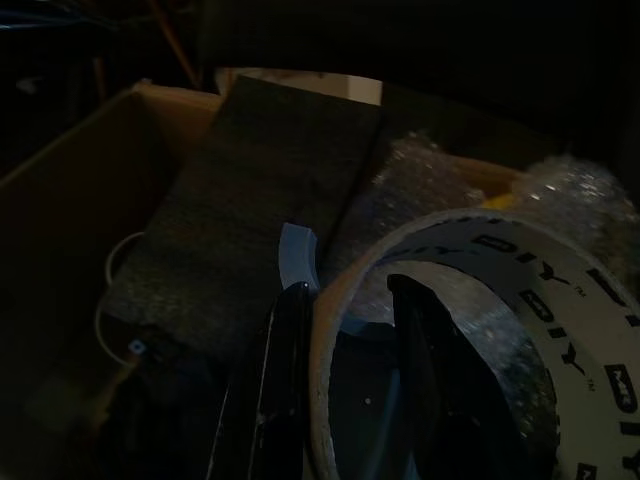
The point at (240,91) sits 36.8 cm from the camera.
In the real scene, the point at (551,49) and the point at (320,15) are separated by 21.3 cm, point to point.
Seen from the camera, the point at (346,239) lies at a depth of 29.5 cm.
The depth of the point at (320,15) is 40.6 cm.
Measured from the camera, the farther of the point at (337,188) and the point at (561,103) is the point at (561,103).
